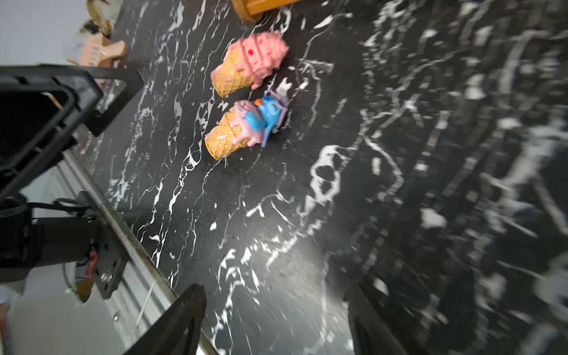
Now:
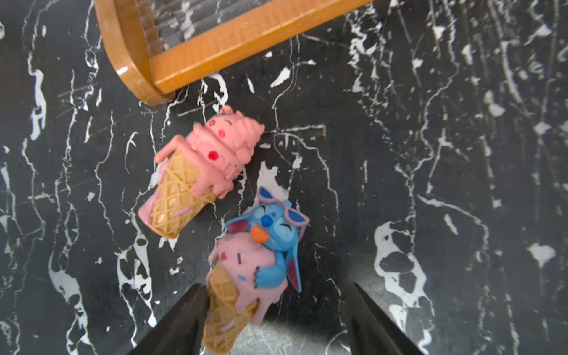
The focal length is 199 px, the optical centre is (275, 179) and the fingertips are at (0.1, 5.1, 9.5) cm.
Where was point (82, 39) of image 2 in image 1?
out of view
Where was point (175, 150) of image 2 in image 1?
[236, 44]
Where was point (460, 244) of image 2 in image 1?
[373, 181]
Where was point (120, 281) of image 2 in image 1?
[196, 118]
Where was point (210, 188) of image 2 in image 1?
[242, 70]
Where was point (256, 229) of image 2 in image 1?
[258, 101]
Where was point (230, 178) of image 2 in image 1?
[256, 72]
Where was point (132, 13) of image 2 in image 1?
out of view
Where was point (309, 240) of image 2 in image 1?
[285, 136]
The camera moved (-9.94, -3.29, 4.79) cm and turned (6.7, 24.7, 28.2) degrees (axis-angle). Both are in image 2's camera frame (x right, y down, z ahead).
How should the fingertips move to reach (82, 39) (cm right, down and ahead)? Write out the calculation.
Same point in image 1: out of view, so can't triangulate
Depth ≈ 15.5 cm
Right of the camera ≈ -15.1 cm
Down from the camera ≈ -10.3 cm
Offset = (right, down, depth) - fingertips = (-15.1, -10.3, 15.5) - (0.1, 5.1, 9.5) = (-15.2, -15.4, 6.0) cm
Would the fingertips close on that exact spot? no
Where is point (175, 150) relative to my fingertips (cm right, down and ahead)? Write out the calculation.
Same point in image 1: (236, 44)
Lens distortion: small
With the camera's turn undone = (236, 44) rotated by (-6.7, -24.7, -28.2) degrees = (69, 107)
Parallax in x = 69 - 175 = -106 px
Pixels from centre = 69 - 275 = -206 px
Depth = (focal length · move right - pixels from centre · move ahead) / parallax = (199 · (-9.94) - (-206) · 4.79) / (-106) = (-1978.06 - (-986.74)) / (-106) = -991.32 / (-106) = 9.4 cm
Right of the camera = (x - centre x) · depth / focal length = (175 - 275) · 9.4 / 199 = -4.7 cm
Down from the camera = (y - centre y) · depth / focal length = (150 - 179) · 9.4 / 199 = -1.4 cm
Offset = (right, down, depth) - fingertips = (-4.7, -1.4, 9.4) - (0.1, 5.1, 9.5) = (-4.8, -6.5, -0.1) cm
Would the fingertips close on that exact spot? no
